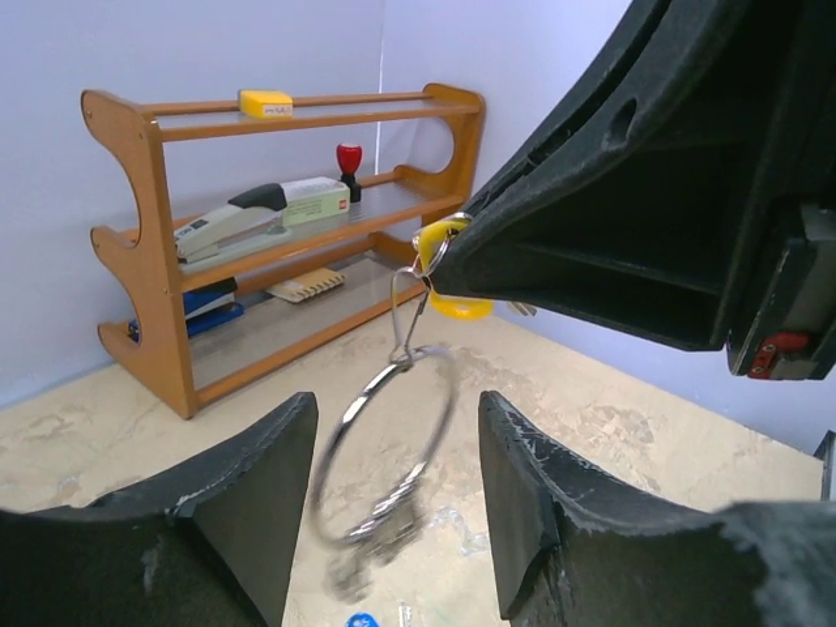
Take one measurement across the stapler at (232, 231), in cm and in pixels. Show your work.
Real size ≈ 5.3 cm
Edges: (224, 205), (241, 255)
Size in pixels = √((241 - 224)² + (255 - 205)²) = 53 px
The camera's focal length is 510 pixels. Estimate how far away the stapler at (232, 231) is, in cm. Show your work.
Distance from the camera = focal length × real size / size in pixels = 510 × 5.3 / 53 = 51.0 cm
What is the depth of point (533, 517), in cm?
7.9
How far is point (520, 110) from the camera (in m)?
0.704
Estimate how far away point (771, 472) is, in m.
0.549
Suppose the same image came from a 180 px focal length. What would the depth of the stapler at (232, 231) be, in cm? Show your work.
Distance from the camera = focal length × real size / size in pixels = 180 × 5.3 / 53 = 18.0 cm
